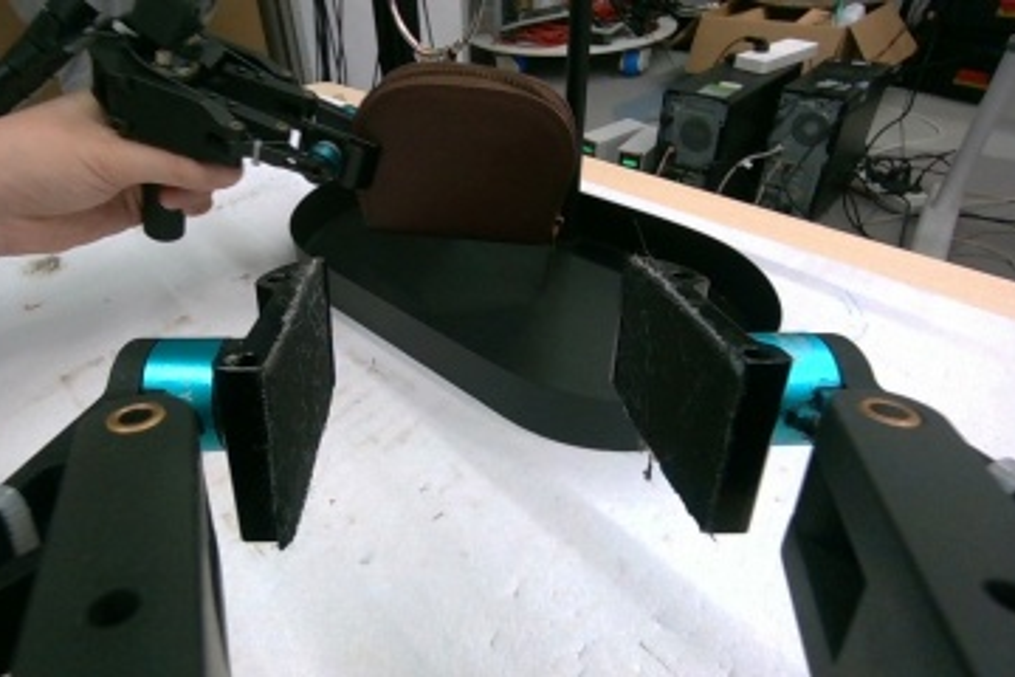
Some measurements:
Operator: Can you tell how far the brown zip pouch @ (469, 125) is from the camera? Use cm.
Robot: 29.5
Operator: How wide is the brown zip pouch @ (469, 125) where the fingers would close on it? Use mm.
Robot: 101
